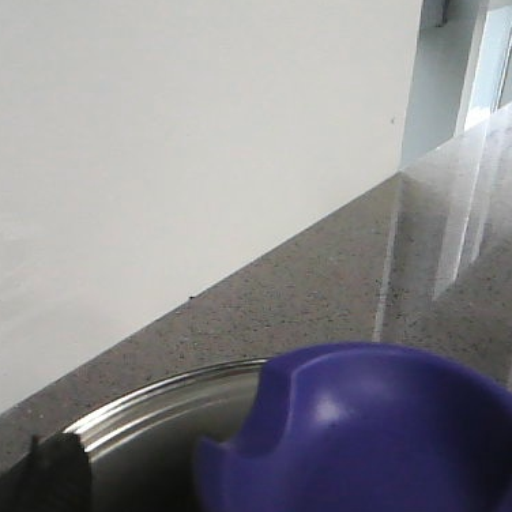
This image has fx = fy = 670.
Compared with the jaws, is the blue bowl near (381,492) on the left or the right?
right
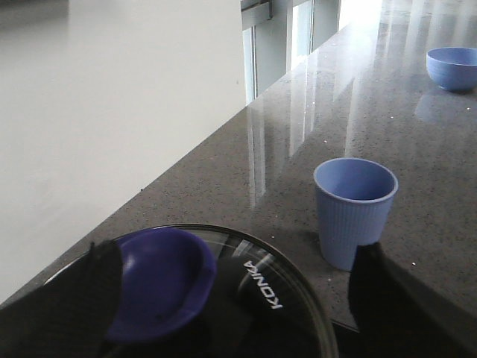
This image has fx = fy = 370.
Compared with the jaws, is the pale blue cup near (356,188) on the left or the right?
right
